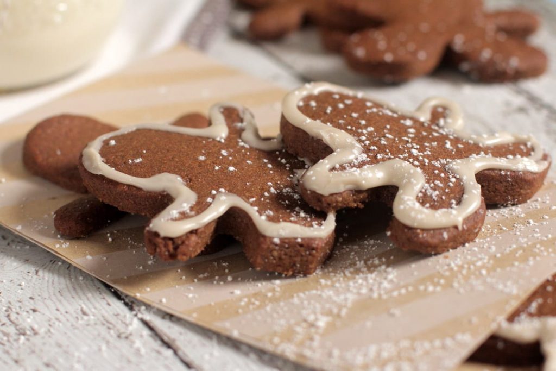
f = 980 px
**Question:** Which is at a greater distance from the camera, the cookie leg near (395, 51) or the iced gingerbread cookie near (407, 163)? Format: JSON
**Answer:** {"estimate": "cookie leg"}

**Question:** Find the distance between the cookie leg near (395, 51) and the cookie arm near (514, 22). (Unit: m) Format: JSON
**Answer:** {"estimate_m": 0.060}

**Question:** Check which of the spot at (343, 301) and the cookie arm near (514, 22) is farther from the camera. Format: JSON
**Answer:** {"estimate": "cookie arm near (514, 22)"}

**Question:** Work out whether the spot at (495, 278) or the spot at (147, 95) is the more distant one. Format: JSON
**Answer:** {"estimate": "spot at (147, 95)"}

